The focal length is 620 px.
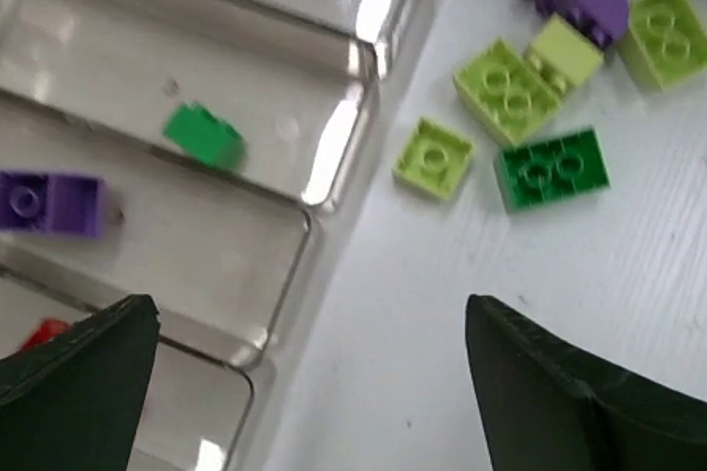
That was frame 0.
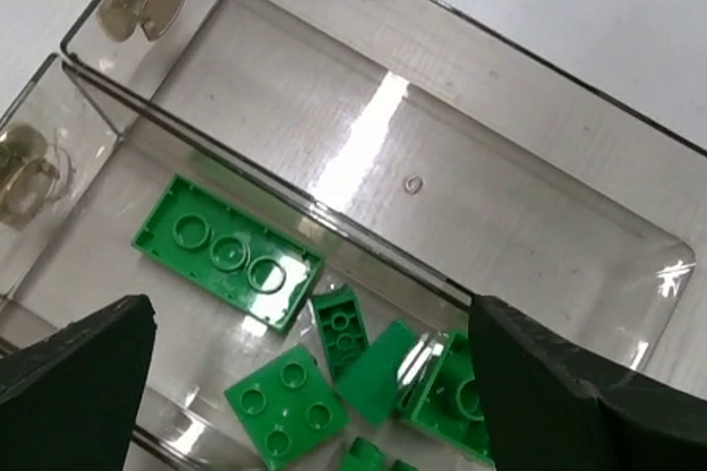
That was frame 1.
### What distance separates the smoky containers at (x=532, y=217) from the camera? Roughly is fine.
Approximately 0.24 metres.

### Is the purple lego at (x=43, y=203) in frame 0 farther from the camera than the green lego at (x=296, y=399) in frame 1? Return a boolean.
True

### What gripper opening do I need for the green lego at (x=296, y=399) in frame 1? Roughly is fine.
Approximately 0.03 metres.

